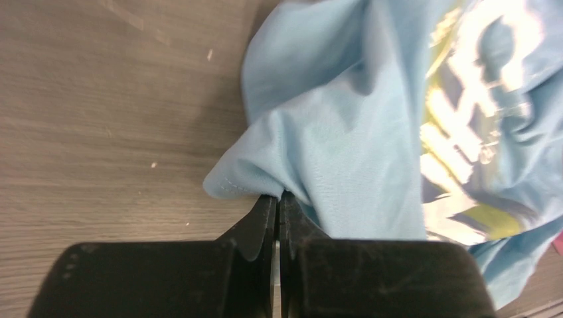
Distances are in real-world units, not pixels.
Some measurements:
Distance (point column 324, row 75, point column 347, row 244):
184 millimeters
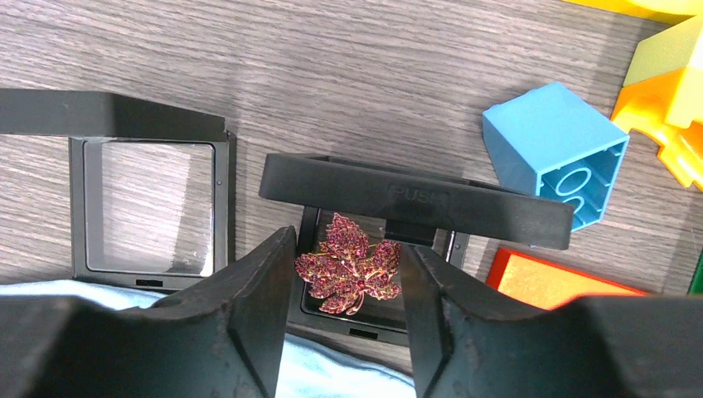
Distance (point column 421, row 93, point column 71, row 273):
179 millimeters
